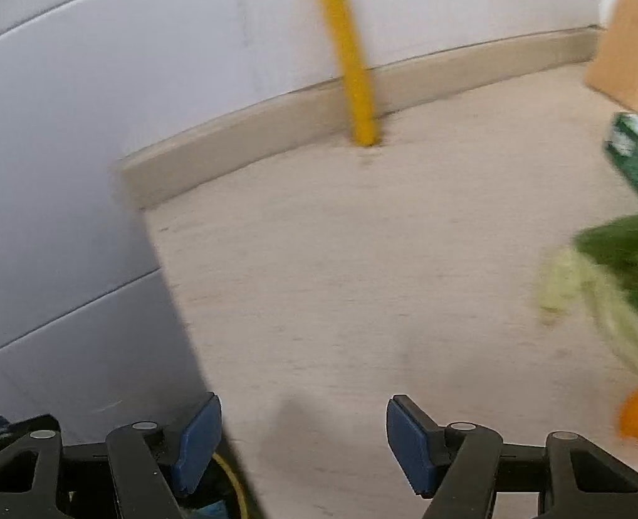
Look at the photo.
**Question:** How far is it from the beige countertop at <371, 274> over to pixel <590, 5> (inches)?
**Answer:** Around 19 inches.

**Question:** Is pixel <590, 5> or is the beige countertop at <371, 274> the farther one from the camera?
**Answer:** Looks like pixel <590, 5>.

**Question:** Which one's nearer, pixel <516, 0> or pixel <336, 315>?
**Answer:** The nearer one is pixel <336, 315>.

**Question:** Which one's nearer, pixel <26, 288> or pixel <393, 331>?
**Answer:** Going with pixel <393, 331>.

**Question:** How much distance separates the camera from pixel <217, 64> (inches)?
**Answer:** Its depth is about 13 inches.

